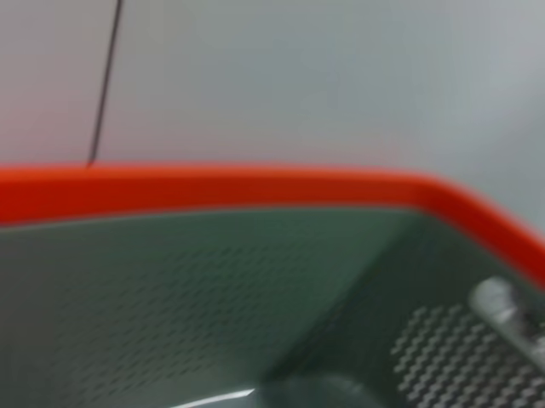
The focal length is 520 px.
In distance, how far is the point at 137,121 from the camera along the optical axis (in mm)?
259

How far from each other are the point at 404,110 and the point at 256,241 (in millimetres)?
135

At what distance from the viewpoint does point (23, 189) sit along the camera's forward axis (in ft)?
0.76

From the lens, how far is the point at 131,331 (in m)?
0.31

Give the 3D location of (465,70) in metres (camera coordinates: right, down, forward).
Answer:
(0.135, -0.094, 0.357)

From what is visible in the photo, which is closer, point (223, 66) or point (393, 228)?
point (223, 66)

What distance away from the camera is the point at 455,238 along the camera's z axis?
373 millimetres

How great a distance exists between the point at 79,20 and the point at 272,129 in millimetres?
120

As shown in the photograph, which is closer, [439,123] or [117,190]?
[117,190]

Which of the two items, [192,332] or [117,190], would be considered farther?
[192,332]

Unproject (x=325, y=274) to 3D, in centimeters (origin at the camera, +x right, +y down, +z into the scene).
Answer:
(4.2, 4.9, 37.7)

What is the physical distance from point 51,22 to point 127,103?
0.160ft

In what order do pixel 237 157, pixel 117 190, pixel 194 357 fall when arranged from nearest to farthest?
1. pixel 117 190
2. pixel 237 157
3. pixel 194 357

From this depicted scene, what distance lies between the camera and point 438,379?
39.5 cm

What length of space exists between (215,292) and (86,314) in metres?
0.08

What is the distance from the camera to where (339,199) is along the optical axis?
338 millimetres

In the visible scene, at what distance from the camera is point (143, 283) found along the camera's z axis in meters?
0.29

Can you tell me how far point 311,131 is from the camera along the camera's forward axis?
31.8 centimetres

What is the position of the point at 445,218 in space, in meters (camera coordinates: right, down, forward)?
(0.128, 0.007, 0.374)

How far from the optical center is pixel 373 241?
37.8 cm

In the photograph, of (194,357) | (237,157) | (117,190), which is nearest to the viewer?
(117,190)

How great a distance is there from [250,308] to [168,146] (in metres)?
0.14

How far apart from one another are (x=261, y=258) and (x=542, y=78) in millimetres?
270
